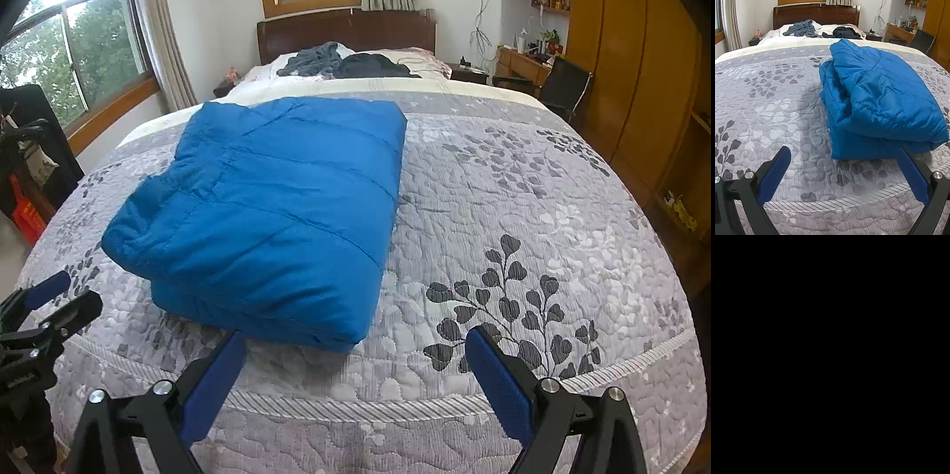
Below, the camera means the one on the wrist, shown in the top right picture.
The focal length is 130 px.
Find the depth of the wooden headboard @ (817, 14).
2.091m
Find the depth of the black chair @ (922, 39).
1.353m
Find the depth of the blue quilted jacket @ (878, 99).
0.151m
